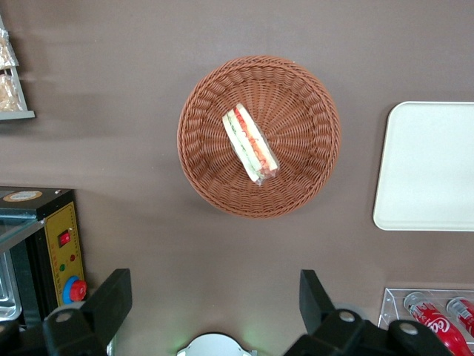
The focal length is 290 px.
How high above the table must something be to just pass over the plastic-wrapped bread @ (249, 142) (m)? 0.128 metres
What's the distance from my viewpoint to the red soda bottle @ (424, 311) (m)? 0.593 metres
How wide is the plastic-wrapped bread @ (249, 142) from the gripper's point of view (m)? 0.053 metres
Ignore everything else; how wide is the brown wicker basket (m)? 0.290 metres
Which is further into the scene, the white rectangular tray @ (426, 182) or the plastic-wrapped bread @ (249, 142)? The white rectangular tray
